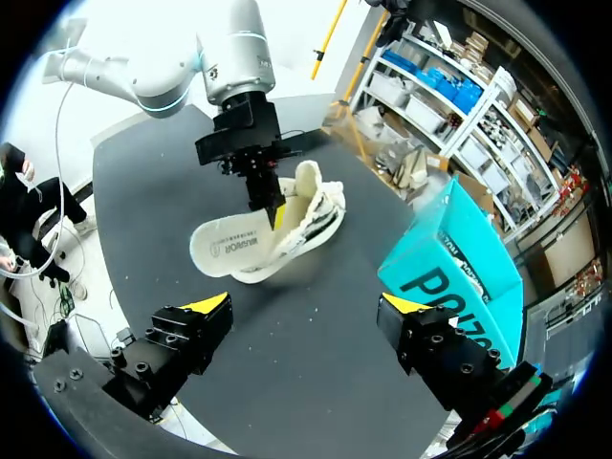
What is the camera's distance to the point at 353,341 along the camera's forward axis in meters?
0.29

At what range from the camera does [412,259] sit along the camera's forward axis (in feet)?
0.97

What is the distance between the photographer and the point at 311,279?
33.2 centimetres

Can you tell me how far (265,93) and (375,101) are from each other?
8.664 feet

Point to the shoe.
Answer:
(311,206)

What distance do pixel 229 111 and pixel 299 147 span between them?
341 millimetres

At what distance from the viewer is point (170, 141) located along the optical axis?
0.41 meters

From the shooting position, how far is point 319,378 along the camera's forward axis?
0.800ft

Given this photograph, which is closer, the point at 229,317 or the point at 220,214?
the point at 229,317

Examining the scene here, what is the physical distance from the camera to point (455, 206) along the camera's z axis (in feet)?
1.41

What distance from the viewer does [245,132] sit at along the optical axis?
0.19 metres

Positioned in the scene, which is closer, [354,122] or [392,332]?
[392,332]

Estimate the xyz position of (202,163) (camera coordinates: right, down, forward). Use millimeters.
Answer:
(-114, -70, 191)

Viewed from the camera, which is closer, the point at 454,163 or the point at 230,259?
the point at 230,259

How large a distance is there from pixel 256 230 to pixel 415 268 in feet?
0.84

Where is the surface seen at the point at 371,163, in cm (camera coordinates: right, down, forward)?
(64.0, -63.0, 187.2)

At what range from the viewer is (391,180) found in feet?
5.58

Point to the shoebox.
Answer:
(459, 258)

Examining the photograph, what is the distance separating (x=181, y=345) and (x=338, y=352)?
285 mm
